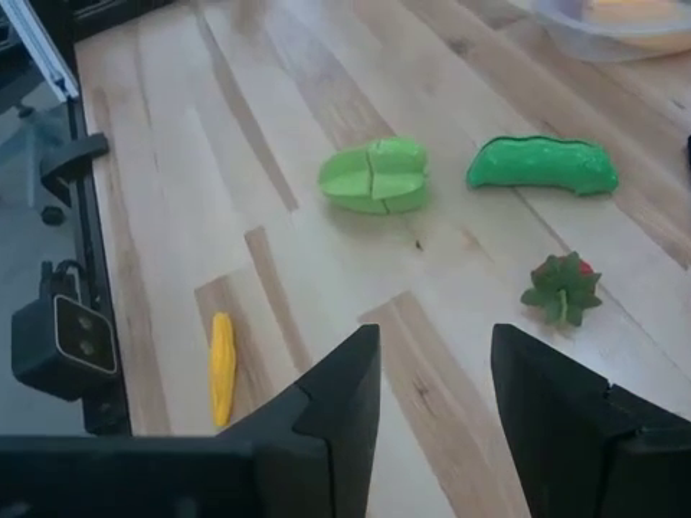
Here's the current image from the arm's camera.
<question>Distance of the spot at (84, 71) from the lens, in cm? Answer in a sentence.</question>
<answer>The estimated depth of the spot at (84, 71) from the camera is 51.9 centimeters.</answer>
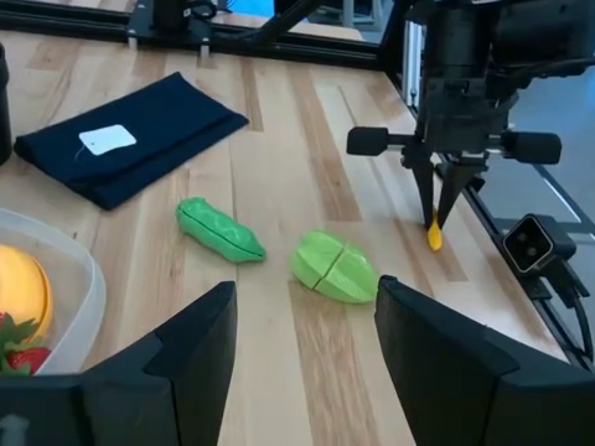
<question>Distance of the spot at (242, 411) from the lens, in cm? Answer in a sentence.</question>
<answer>The estimated depth of the spot at (242, 411) from the camera is 26.2 centimeters.</answer>
